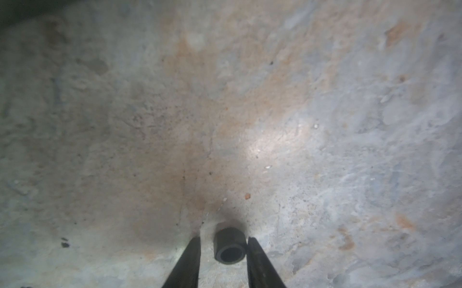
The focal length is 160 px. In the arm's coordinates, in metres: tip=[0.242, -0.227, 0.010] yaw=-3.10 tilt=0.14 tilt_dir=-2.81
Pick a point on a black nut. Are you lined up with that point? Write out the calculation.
Black nut: at (230, 244)
Where the gripper would land: (221, 246)
Offset right in the picture ≈ 0.003 m
Offset up in the picture ≈ 0.008 m
Picture right, in the arm's axes = (cos(yaw), sin(yaw)) = (cos(-3.10), sin(-3.10)) = (-0.999, -0.042)
Picture up, in the arm's axes = (-sin(yaw), cos(yaw)) = (0.042, -0.999)
Move = offset right × picture right + offset up × picture up = 0.003 × (-0.999, -0.042) + 0.008 × (0.042, -0.999) = (-0.003, -0.008) m
Target = tip + move = (0.242, -0.227) + (-0.003, -0.008) = (0.239, -0.235) m
Length of the move = √((-0.003)² + (-0.008)²) = 0.009 m
Lined up (within 0.02 m)? 0.009 < 0.02, so yes
